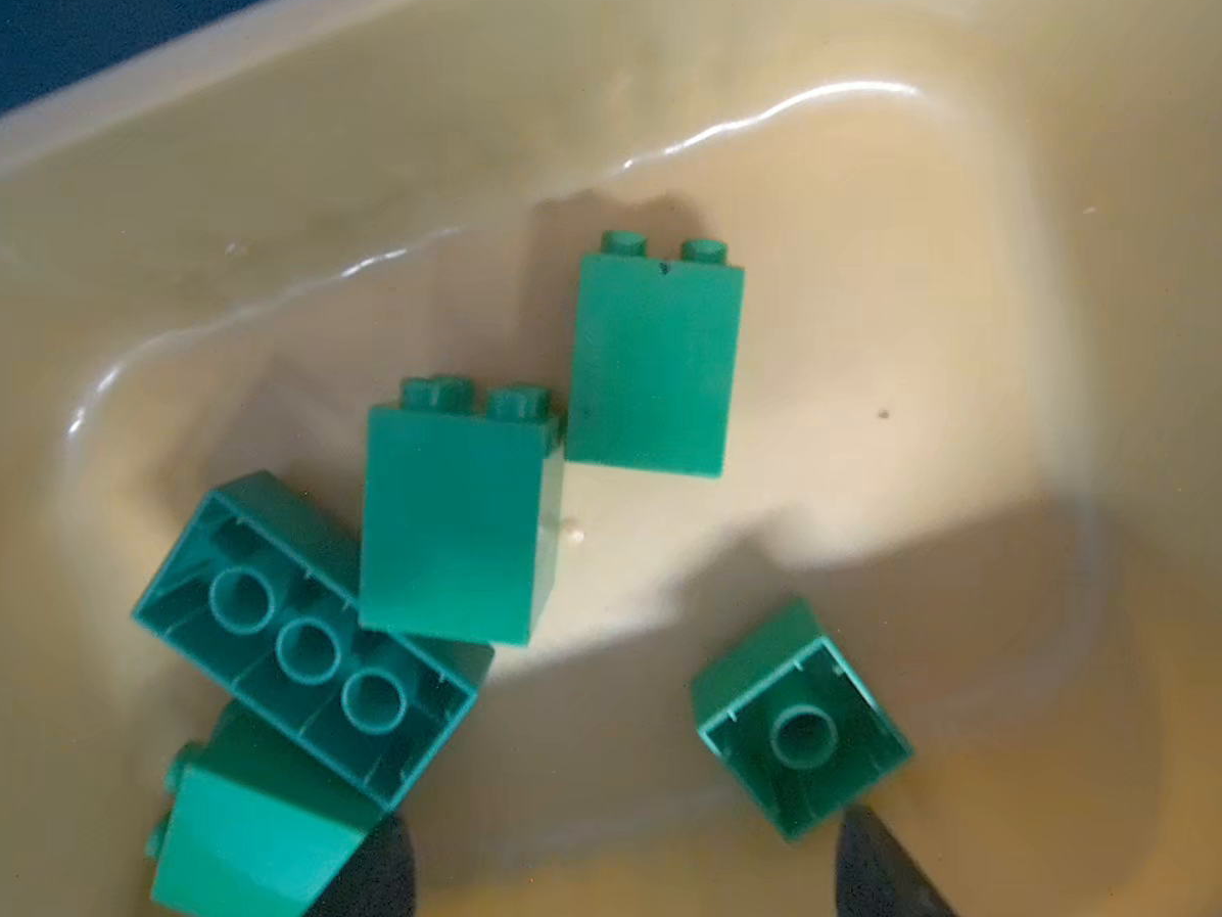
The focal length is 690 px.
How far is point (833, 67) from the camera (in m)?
0.13
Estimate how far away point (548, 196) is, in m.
0.14
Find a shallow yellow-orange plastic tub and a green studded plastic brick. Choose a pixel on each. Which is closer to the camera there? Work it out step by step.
Shallow yellow-orange plastic tub: pixel (1012, 46), depth ≈ 11.7 cm
Green studded plastic brick: pixel (793, 724), depth ≈ 14.7 cm
Compare the depths: 11.7 < 14.7
Closer: shallow yellow-orange plastic tub
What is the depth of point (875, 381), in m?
0.14
